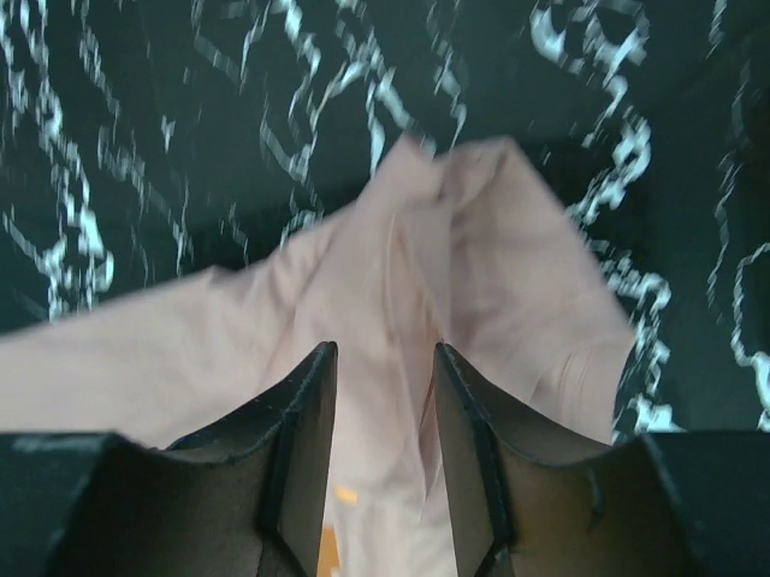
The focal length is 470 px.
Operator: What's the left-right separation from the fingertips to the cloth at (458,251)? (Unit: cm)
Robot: Maybe 3.9cm right.
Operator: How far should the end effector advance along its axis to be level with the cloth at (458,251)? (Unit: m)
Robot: About 0.100m, forward only.
